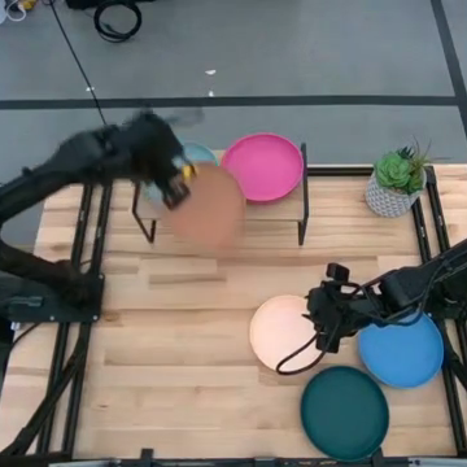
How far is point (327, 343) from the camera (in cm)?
81.7
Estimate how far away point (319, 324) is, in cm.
85.3
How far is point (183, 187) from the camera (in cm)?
79.6
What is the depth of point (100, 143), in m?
0.672
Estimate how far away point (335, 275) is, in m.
0.855
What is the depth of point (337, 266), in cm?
86.1
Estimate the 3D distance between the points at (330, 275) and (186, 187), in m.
0.343
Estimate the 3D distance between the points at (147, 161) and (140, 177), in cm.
3.1
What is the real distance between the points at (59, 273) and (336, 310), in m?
0.585
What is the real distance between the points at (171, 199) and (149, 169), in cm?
7.1
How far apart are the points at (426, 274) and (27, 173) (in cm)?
67.3
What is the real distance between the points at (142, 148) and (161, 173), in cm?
11.0
